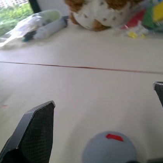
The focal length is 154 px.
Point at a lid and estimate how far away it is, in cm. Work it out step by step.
Pixel: (109, 148)
Edges: (82, 153), (134, 146)
Span in the image = √((134 − 82)² + (153 − 146)²) = 52 px
Real span ≈ 4.0 cm
Depth = focal length × real span ÷ span in the image = 154 × 4.0 ÷ 52 = 11.8 cm
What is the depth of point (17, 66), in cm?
35.0
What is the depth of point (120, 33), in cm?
37.7
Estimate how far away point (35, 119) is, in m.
0.075
